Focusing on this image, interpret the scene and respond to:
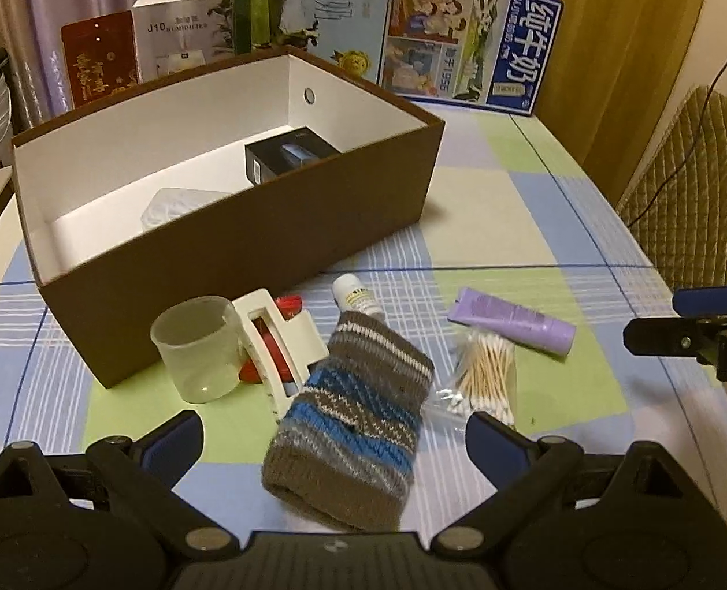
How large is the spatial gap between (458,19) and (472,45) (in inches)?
2.01

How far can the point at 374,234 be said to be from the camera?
0.400m

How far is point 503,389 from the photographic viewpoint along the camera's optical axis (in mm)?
300

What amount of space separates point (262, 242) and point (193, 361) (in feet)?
0.327

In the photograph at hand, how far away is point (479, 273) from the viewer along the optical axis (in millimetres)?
408

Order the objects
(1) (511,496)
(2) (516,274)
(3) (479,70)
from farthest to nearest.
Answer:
(3) (479,70)
(2) (516,274)
(1) (511,496)

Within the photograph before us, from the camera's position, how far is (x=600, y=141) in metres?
0.866

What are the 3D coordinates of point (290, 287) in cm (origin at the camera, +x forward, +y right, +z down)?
(36.7, -6.3, -0.6)

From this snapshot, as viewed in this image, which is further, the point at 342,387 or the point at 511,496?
the point at 342,387

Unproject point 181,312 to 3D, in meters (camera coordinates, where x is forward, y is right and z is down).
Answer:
(0.255, -0.115, 0.010)

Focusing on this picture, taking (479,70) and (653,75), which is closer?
(479,70)

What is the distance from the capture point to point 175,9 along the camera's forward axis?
42.5 centimetres

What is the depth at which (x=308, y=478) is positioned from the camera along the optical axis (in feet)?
0.699

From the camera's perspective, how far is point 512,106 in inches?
25.90

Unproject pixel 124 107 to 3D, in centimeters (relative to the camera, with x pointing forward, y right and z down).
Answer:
(36.8, -24.5, -19.9)

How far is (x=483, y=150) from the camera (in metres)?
0.568

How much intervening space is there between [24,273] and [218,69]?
1.002ft

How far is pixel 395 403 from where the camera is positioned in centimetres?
27.9

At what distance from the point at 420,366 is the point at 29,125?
1.695m

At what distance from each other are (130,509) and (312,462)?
0.165 meters

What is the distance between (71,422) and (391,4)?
24.88 inches

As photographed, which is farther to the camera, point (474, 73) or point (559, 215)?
point (474, 73)

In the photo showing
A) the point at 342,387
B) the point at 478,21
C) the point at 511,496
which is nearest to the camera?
the point at 511,496
